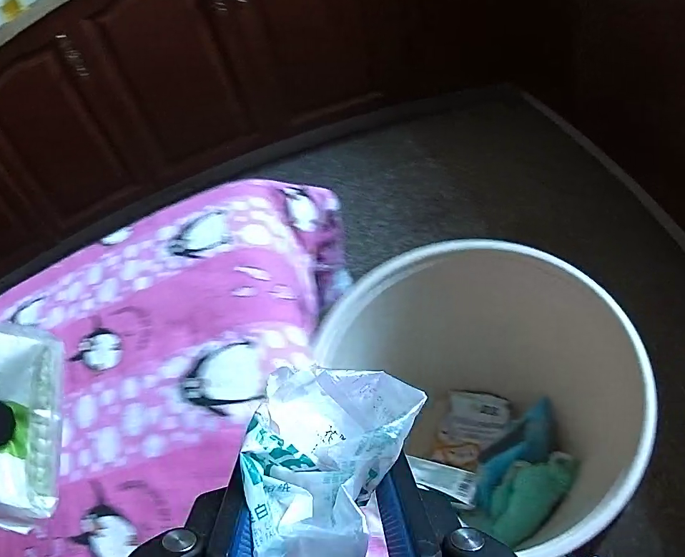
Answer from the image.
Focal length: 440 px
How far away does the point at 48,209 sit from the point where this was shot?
1176 mm
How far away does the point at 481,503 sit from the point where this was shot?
388 mm
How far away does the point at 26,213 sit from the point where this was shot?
1147 mm
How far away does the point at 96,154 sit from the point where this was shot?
1124 mm
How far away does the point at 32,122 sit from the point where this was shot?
973 mm
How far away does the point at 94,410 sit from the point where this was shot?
248 mm
